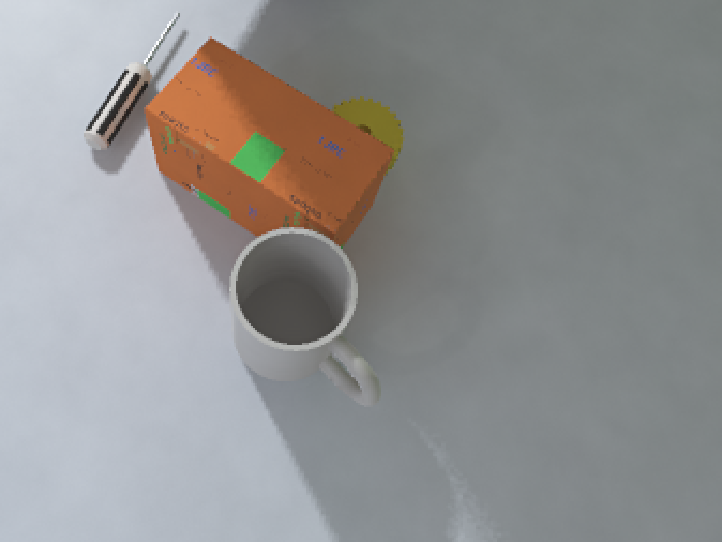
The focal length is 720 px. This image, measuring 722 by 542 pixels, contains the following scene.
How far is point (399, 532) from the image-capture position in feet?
1.375

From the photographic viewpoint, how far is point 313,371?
432 mm

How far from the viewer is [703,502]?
0.453m

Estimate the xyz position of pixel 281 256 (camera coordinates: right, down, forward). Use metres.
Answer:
(-0.047, -0.009, 0.407)

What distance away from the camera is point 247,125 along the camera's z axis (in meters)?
0.396

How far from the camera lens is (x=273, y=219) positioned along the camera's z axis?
1.372 feet

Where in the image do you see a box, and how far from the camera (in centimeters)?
(262, 148), 39.3 centimeters

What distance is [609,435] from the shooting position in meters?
0.456

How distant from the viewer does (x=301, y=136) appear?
0.399 m

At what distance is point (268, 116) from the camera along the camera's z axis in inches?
15.73

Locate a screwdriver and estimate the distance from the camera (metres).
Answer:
(123,99), 0.457 metres
